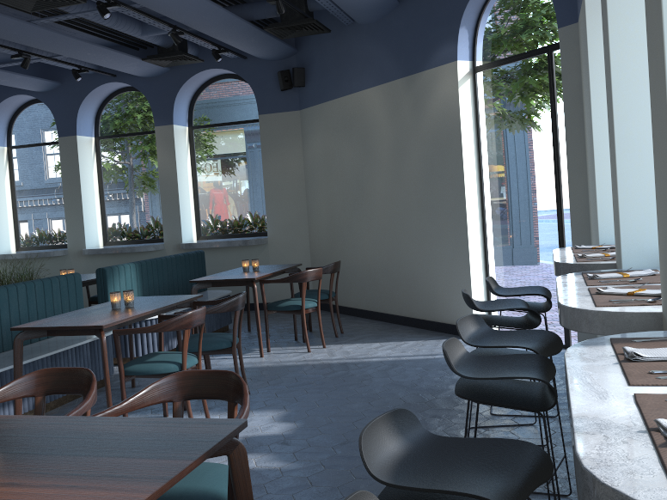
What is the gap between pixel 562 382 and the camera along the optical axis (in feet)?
18.2

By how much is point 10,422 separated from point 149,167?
363 inches

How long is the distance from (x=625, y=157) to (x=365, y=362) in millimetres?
3580

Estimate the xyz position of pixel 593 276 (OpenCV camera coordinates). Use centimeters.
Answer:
(110, 11, 327)

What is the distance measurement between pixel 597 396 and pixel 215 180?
9980 mm

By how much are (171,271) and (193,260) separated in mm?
586

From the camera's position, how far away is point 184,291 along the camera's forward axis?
871 cm

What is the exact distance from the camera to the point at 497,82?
7151 mm

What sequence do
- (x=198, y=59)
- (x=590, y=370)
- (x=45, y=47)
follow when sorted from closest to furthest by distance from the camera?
(x=590, y=370)
(x=45, y=47)
(x=198, y=59)

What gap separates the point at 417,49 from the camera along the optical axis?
782 centimetres

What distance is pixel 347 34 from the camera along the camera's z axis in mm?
8956

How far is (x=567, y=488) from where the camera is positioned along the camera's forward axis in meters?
3.62

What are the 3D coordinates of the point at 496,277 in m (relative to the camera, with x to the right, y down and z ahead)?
(1.57, 0.26, 7.43)

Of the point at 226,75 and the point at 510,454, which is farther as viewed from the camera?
the point at 226,75

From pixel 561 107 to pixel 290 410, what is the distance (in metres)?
3.44

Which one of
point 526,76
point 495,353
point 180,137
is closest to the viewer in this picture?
point 495,353

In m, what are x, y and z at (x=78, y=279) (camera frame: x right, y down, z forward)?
(-2.28, 0.26, 6.74)

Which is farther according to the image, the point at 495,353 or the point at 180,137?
the point at 180,137

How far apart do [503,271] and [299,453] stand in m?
3.61

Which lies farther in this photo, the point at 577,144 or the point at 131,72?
the point at 131,72

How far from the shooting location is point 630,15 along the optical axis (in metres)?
3.53

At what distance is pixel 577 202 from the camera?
244 inches

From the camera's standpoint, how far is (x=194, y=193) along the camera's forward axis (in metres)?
11.2
